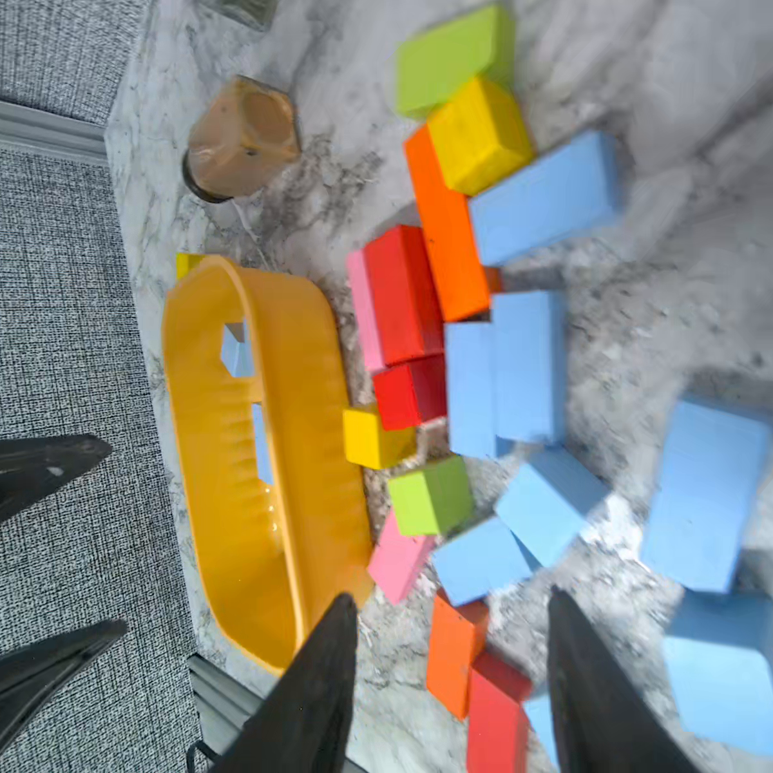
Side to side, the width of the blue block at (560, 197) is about 1.3 in.
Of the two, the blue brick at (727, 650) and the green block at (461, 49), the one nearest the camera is the blue brick.
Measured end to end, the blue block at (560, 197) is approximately 2.5 in.
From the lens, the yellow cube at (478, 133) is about 6.8 in away.
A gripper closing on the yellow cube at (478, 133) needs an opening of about 1.5 in.
